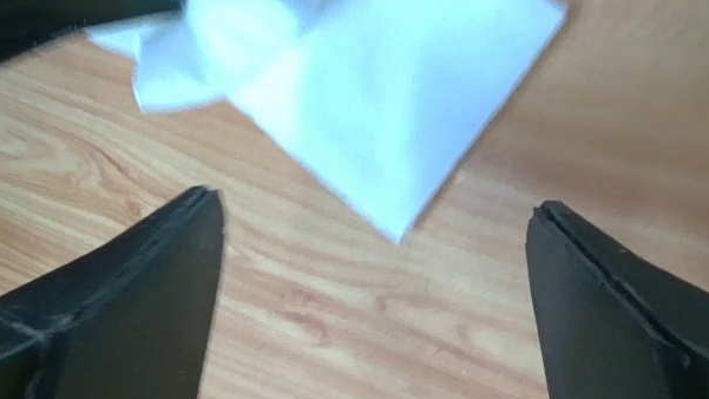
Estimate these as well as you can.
Q1. What depth would a depth sensor at the camera report for the spot at pixel [467, 350]?
A) 8.2 in
B) 16.5 in
C) 11.6 in
D) 23.4 in
A1. A

Q2. Depth to the spot at pixel [118, 122], please.
A) 3.1 in
B) 9.7 in
C) 5.5 in
D) 17.3 in
A2. B

Q3. How far is the spot at pixel [585, 249] from the spot at pixel [421, 397]?
A) 4.7 in
B) 2.7 in
A3. A

Q4. Estimate the distance from the camera to the spot at pixel [585, 249].
A) 9.2 in
B) 2.1 in
C) 19.2 in
D) 4.4 in
A4. D

